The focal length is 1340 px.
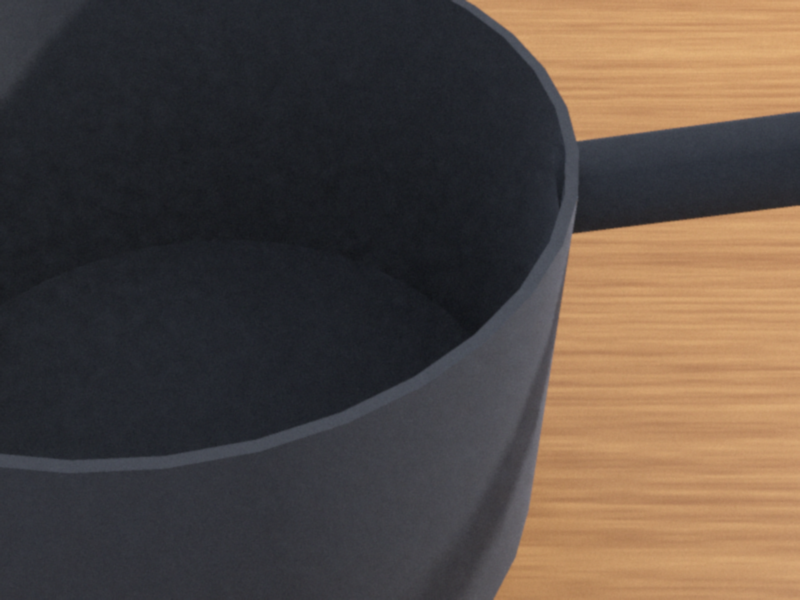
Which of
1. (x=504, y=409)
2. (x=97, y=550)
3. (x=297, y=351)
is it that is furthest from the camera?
(x=297, y=351)

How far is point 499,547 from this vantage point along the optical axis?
0.341 metres

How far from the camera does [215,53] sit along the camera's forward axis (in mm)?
411

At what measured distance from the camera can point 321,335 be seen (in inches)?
16.77

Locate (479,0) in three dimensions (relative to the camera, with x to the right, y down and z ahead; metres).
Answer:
(0.035, -0.131, 0.583)

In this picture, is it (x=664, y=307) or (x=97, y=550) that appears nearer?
(x=97, y=550)

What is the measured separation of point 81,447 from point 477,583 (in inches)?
5.05

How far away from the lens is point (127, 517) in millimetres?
253

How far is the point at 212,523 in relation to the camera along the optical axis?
0.846 feet

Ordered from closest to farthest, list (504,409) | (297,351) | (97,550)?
(97,550) < (504,409) < (297,351)

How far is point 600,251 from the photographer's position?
1.517ft

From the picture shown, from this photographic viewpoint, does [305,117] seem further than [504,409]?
Yes

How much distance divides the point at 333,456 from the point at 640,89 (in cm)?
31.9

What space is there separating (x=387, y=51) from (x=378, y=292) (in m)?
0.086

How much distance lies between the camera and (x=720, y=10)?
0.578 meters

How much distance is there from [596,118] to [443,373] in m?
0.280

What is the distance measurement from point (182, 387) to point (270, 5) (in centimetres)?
11.8

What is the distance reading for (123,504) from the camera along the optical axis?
0.250 metres

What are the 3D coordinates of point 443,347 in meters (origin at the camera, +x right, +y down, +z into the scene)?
(0.014, 0.015, 0.422)

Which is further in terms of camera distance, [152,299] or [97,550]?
[152,299]

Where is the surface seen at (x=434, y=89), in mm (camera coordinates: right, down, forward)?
(10, -61, 386)

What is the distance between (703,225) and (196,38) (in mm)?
189

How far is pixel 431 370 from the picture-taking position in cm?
26.2
